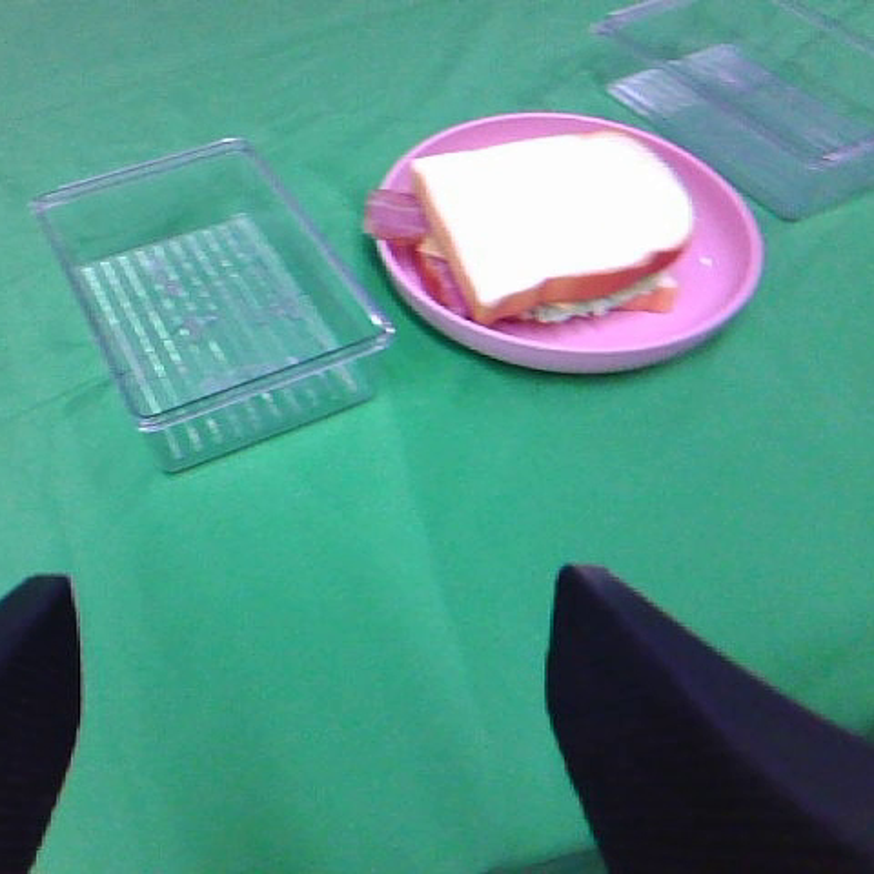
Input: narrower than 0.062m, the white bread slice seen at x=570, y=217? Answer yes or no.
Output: No
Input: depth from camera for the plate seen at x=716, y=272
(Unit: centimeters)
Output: 50.5cm
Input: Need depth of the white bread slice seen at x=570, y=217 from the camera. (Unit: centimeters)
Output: 48.3cm
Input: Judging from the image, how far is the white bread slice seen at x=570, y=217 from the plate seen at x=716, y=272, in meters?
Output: 0.093m
